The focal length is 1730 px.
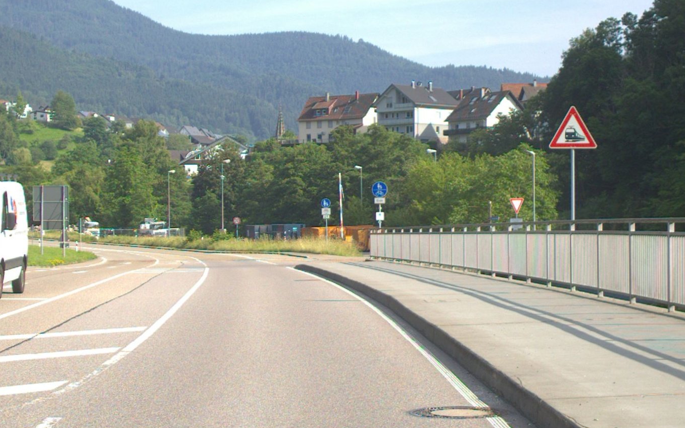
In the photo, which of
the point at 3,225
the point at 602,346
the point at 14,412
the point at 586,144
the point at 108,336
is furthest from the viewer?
the point at 3,225

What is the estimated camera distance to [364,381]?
16144 millimetres

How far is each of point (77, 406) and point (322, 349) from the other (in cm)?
640

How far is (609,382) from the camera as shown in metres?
13.9

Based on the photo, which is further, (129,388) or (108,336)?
(108,336)

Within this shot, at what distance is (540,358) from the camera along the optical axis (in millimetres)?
16347

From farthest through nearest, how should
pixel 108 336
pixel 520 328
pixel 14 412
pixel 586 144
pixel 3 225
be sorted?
pixel 3 225, pixel 586 144, pixel 108 336, pixel 520 328, pixel 14 412

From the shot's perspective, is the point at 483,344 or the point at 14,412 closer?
the point at 14,412

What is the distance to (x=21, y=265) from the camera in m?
33.3

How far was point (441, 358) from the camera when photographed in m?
18.7

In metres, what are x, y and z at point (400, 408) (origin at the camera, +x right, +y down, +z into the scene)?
(0.46, 1.54, 13.77)

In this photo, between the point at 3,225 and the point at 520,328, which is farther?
the point at 3,225

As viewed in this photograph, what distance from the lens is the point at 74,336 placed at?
21.7 metres

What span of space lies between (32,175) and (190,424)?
24.3 meters

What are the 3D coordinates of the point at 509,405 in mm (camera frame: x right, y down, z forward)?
(1363, 1549, 14165)

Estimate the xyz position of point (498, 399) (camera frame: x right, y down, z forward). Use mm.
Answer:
(1319, 1561, 14663)

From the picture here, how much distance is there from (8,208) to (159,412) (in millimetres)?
22069

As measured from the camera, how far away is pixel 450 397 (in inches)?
581

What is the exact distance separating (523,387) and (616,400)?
5.56ft

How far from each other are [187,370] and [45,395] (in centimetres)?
268

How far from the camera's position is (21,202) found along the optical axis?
33.8 meters

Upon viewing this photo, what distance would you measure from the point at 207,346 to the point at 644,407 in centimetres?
883

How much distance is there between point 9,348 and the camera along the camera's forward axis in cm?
1960
